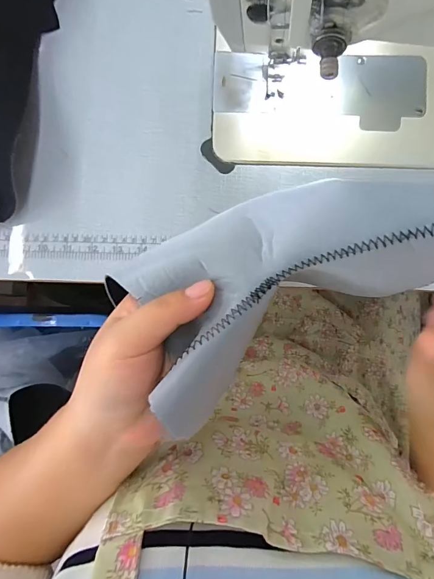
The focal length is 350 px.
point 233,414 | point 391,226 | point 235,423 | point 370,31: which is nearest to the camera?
point 391,226

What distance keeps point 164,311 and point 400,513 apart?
8.46 inches

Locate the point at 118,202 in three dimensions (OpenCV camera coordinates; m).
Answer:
(-0.097, -0.092, 0.384)

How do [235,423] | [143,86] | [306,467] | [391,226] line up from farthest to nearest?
[143,86]
[235,423]
[306,467]
[391,226]

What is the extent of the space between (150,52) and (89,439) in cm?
37.7

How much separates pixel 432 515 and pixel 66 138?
46.6 cm

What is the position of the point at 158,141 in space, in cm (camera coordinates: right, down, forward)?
(-5.6, -15.7, 38.0)

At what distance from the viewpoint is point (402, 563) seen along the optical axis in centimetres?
19.9

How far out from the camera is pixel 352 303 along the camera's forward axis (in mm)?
532

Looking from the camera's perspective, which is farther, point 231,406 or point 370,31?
point 231,406

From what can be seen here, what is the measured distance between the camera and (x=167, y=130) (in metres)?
0.380

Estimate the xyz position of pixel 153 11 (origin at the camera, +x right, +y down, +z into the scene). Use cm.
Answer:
(-6.2, -29.6, 38.2)

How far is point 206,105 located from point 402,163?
214mm

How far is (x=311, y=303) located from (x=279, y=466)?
319 mm

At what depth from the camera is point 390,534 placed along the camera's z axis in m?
0.213

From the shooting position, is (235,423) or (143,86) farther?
(143,86)

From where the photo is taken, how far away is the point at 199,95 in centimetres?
37.4

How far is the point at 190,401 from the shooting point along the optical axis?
19.6cm

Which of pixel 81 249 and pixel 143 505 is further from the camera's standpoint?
pixel 81 249

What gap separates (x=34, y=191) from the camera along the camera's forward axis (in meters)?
0.395

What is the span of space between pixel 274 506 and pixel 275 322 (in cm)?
35.1

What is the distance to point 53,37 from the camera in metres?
0.397

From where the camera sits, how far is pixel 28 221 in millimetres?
399
